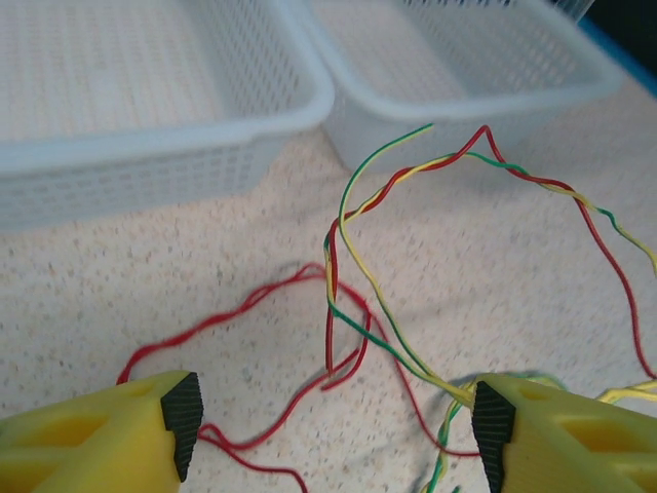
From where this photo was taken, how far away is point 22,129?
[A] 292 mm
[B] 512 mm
A
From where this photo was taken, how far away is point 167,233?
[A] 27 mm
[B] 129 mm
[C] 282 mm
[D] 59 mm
C
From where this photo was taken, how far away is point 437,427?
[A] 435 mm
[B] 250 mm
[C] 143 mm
B
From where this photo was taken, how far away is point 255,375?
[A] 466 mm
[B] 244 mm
B
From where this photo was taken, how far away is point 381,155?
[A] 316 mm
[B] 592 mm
A
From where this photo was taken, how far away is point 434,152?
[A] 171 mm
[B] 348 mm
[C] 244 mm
B
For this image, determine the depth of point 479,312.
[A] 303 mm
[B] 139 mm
A
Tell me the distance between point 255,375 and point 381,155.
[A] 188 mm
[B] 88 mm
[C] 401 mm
A
